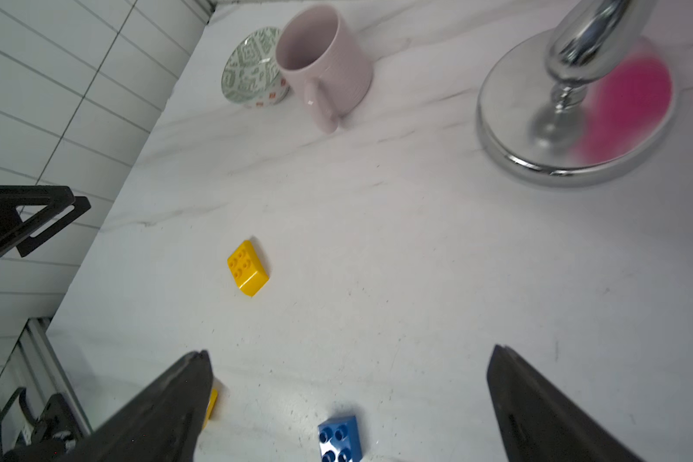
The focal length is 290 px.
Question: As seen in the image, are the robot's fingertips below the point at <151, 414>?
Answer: No.

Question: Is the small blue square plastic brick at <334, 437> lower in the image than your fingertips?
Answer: Yes.

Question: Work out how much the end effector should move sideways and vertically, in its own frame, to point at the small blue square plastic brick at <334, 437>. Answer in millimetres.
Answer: You'd move 12 millimetres to the left and 201 millimetres down.

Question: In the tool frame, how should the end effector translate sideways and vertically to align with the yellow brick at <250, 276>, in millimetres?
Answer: The sideways and vertical offset from the gripper's axis to the yellow brick at <250, 276> is 118 millimetres to the left and 145 millimetres down.

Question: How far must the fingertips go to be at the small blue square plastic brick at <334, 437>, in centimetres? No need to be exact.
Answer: 22 centimetres.

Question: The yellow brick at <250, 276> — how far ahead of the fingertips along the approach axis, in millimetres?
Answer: Estimated 214 millimetres.

